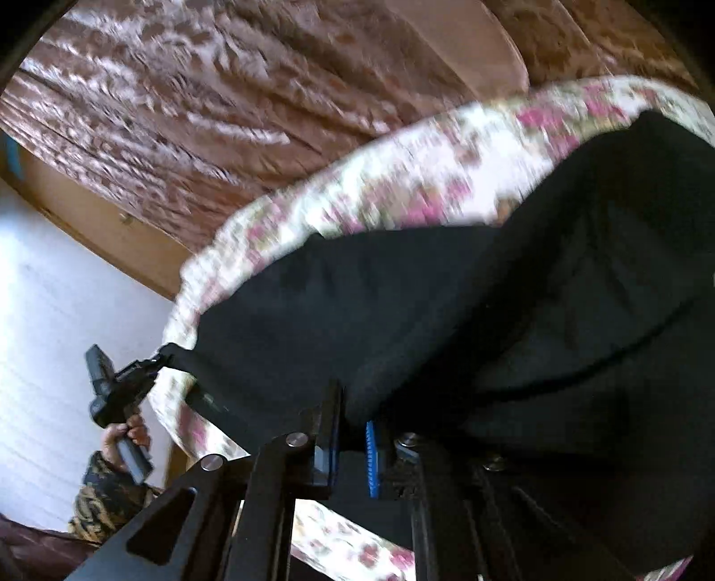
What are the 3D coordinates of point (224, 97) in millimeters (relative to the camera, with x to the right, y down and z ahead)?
(-240, -404, 356)

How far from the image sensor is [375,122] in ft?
1.372

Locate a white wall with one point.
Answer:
(53, 313)

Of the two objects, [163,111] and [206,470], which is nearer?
[206,470]

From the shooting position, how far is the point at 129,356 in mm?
1313

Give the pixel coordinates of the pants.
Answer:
(447, 313)

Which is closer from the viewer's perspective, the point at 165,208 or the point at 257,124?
the point at 257,124

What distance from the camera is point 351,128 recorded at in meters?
0.440

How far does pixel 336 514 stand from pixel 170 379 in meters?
0.562

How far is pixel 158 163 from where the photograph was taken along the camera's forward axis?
1.640ft

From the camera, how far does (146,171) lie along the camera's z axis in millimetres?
515

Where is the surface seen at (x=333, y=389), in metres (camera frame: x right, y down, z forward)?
(-0.008, 0.032, 0.110)

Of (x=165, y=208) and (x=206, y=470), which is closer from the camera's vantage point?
(x=206, y=470)

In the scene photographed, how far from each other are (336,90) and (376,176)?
0.644 feet

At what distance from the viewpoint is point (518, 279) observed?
0.126 meters

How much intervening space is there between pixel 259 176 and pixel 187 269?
1.941 feet

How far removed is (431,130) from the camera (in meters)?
0.327

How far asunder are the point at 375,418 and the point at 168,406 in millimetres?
567

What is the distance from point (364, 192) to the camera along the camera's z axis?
1.157 ft
